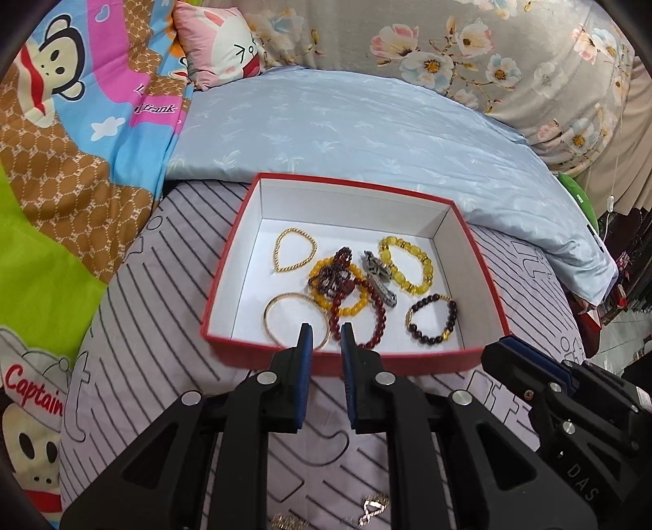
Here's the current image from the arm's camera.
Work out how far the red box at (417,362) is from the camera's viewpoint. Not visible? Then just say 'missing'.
6.1 inches

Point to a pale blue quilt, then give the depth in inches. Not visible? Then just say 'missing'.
(346,122), 17.6 inches

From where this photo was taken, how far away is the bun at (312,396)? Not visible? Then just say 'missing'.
missing

